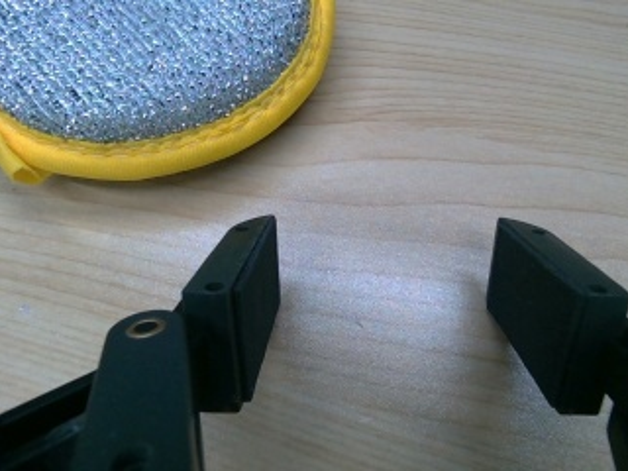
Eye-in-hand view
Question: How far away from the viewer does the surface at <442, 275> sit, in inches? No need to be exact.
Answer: approx. 4in

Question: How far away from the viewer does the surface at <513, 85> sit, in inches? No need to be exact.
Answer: approx. 6in

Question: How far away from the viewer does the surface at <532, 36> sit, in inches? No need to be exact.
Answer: approx. 6in

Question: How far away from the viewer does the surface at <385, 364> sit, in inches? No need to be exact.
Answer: approx. 4in

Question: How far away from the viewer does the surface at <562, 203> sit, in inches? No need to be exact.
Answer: approx. 5in

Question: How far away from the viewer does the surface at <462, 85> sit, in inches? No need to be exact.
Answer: approx. 6in

